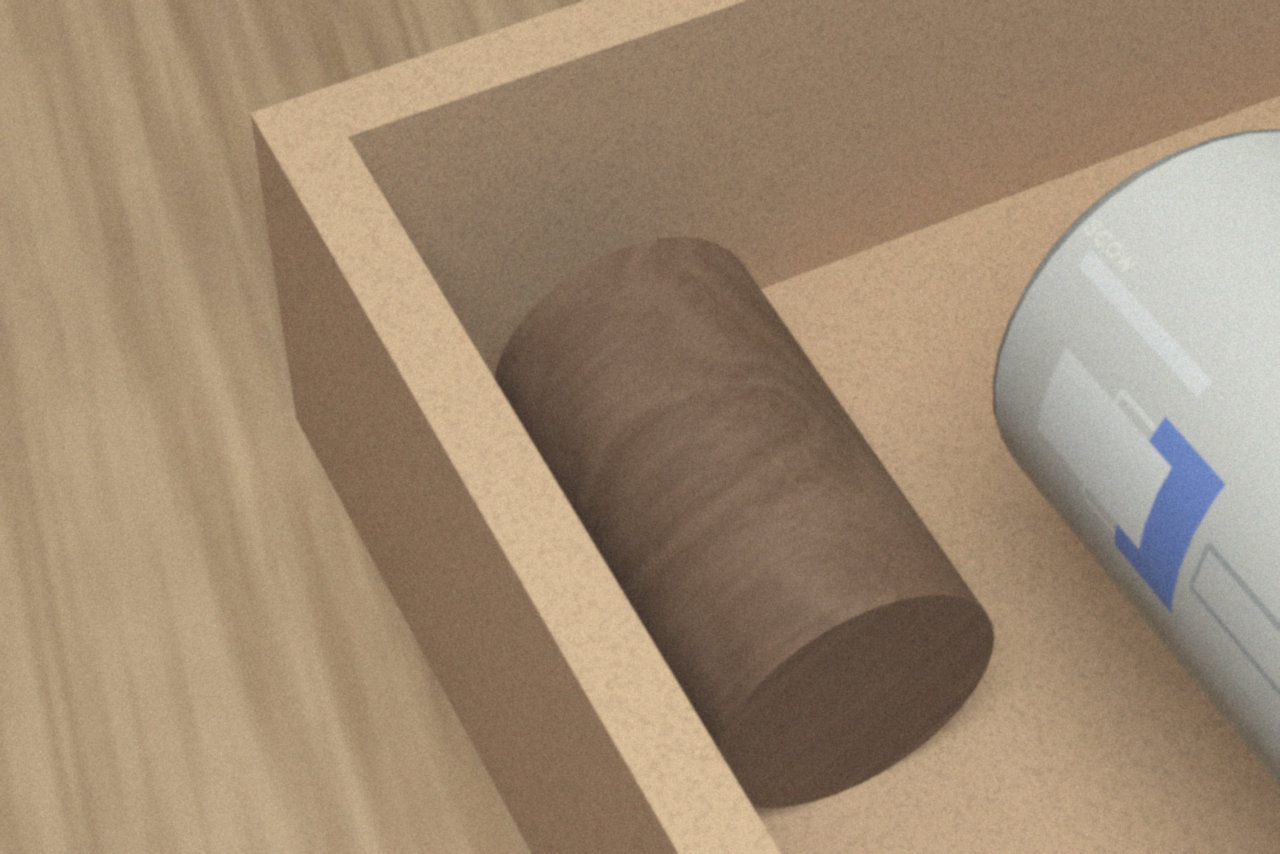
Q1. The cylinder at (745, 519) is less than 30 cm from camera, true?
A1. no

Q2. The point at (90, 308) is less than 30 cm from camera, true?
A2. no

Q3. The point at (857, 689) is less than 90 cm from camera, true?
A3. yes

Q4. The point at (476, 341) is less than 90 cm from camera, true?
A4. yes

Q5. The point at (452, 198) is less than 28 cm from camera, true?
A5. no

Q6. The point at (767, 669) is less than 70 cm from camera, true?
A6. yes

